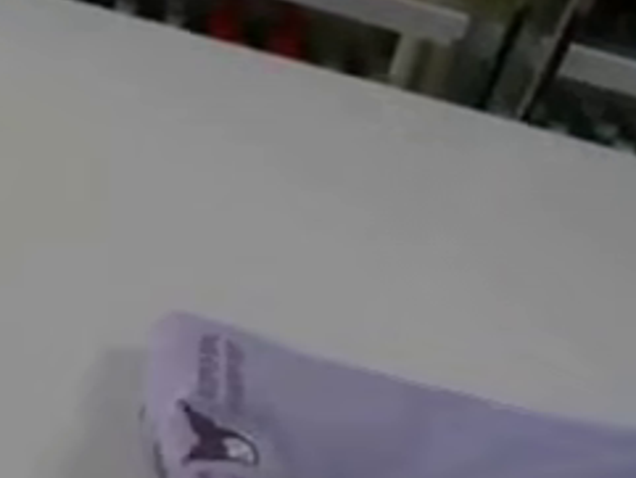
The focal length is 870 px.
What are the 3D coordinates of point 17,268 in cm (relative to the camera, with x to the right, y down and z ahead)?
(-10.8, 1.0, 30.1)

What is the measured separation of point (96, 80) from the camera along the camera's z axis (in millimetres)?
449

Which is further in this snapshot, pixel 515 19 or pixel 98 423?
pixel 515 19

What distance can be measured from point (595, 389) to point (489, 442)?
101 millimetres

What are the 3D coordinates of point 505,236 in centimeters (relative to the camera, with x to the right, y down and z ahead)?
(9.0, 0.0, 45.0)

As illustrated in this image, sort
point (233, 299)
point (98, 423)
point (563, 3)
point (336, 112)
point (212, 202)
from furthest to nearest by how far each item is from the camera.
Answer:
point (563, 3) → point (336, 112) → point (212, 202) → point (233, 299) → point (98, 423)

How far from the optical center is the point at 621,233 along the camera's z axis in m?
0.50

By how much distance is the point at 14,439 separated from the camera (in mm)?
237

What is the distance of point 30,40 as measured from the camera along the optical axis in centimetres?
46.2

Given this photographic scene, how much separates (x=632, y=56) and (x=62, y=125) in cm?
91.1

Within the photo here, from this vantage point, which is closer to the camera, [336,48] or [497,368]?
[497,368]

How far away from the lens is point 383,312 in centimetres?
35.7

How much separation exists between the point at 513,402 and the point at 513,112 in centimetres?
75.4

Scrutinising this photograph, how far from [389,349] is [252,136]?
16.0cm

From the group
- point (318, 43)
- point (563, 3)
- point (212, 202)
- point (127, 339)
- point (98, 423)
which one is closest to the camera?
point (98, 423)

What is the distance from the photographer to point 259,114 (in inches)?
18.70

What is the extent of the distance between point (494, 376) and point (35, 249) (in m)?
0.18

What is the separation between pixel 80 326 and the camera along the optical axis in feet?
0.94

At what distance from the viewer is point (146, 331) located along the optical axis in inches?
11.69

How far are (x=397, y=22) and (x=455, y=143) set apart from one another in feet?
1.92

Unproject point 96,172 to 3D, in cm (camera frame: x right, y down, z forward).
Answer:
(-9.7, -2.9, 37.3)

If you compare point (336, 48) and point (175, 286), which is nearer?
point (175, 286)

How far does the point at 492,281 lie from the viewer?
410 millimetres
